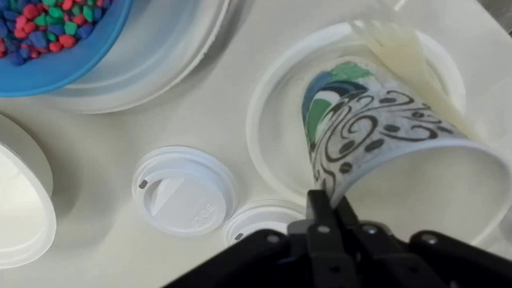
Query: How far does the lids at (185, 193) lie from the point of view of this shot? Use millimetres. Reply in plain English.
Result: Measured from the camera, the lids at (185, 193) is 297 millimetres away.
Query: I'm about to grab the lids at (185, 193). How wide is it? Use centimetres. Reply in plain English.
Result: From the image, the width of the lids at (185, 193) is estimated at 8.4 centimetres.
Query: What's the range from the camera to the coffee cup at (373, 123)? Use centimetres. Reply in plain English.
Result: Relative to the camera, the coffee cup at (373, 123) sits at a depth of 15.6 centimetres.
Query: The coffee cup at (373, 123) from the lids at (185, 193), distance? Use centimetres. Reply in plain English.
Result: The 3D distance between the coffee cup at (373, 123) and the lids at (185, 193) comes to 18.3 centimetres.
